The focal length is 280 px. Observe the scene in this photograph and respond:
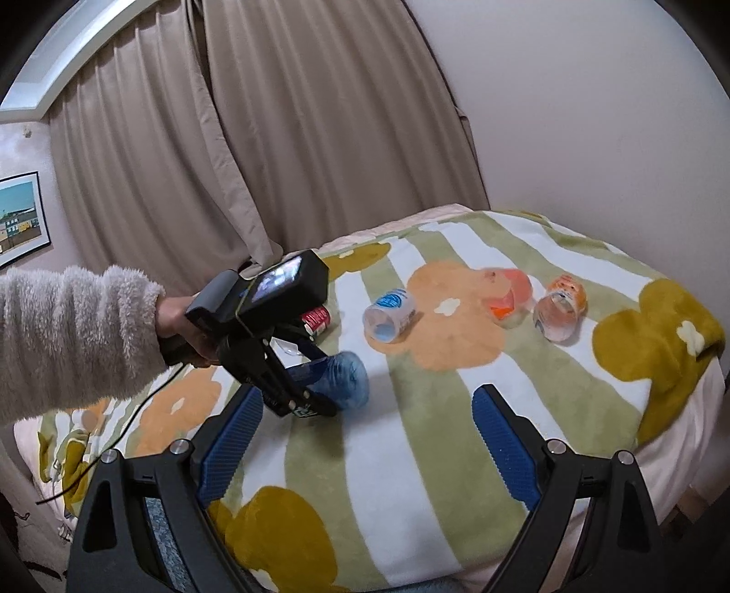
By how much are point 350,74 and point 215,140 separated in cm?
61.7

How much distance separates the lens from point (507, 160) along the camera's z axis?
0.797 meters

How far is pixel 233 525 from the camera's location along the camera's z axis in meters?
0.224

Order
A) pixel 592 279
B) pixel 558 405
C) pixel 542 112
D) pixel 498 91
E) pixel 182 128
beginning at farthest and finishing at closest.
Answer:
pixel 182 128 → pixel 498 91 → pixel 542 112 → pixel 592 279 → pixel 558 405

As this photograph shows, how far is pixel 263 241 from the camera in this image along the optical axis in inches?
36.98

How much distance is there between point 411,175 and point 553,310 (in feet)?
3.412

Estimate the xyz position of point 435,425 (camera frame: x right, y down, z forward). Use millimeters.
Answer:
(68, 112, 254)

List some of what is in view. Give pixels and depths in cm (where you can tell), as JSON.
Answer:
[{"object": "orange cup", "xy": [509, 297], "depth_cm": 35.8}, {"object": "clear orange-topped cup", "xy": [559, 310]}, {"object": "blue cup", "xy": [340, 379], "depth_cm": 28.0}, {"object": "blue label", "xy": [392, 299], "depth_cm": 41.5}]

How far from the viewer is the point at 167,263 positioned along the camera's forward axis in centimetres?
112.9

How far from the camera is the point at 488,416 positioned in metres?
0.097

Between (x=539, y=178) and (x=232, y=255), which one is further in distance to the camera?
(x=232, y=255)

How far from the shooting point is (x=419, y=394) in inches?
11.72

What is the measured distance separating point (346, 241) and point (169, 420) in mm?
865

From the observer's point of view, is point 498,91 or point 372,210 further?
point 372,210

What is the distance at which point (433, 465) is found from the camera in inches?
8.76

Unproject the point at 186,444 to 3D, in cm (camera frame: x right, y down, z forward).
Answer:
(-5.7, 4.2, 6.8)

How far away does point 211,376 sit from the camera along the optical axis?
0.502 meters

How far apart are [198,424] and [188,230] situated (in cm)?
99.0
